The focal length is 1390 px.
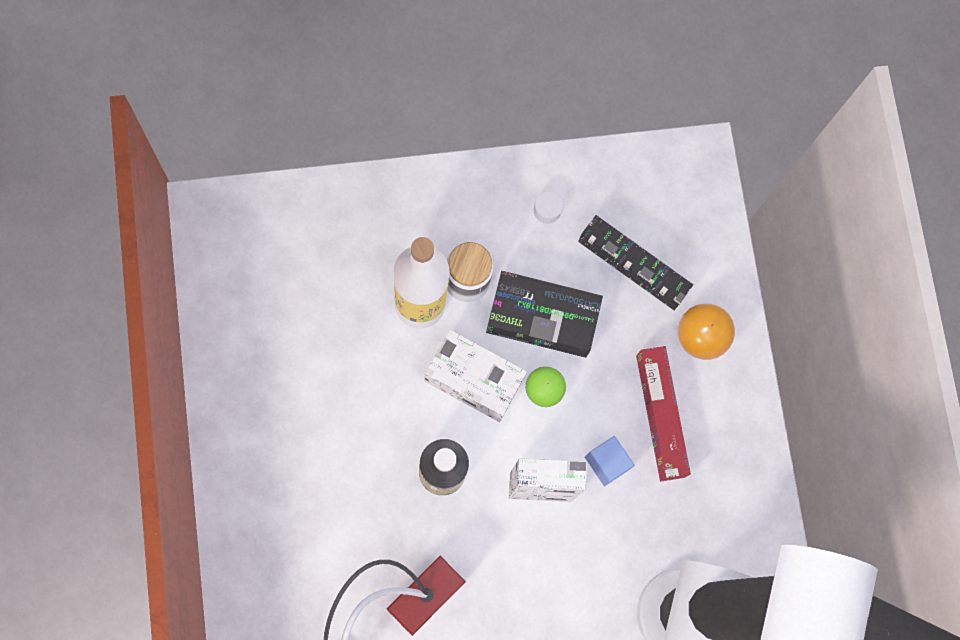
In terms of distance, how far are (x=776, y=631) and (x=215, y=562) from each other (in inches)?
35.13

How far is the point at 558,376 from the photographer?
6.585ft

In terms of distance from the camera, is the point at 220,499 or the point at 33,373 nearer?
the point at 220,499

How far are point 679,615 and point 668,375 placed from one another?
386mm

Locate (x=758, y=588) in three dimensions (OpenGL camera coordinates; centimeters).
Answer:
(30.4, -29.3, -151.2)

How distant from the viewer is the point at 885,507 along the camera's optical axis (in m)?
2.213

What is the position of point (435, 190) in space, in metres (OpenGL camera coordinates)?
(-0.068, 0.198, -2.113)

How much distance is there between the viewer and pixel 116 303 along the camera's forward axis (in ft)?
8.998

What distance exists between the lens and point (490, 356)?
1995mm

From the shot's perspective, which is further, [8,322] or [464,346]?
[8,322]

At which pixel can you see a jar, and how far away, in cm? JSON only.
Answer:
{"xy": [469, 271], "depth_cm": 198.1}

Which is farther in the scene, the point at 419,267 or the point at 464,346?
the point at 464,346

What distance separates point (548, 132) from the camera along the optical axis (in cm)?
287.2

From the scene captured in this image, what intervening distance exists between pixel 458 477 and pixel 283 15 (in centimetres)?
136.4

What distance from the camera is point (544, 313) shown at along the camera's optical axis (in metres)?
2.025

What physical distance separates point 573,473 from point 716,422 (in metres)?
0.308

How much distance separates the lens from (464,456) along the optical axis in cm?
191.6

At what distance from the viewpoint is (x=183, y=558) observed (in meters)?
1.823
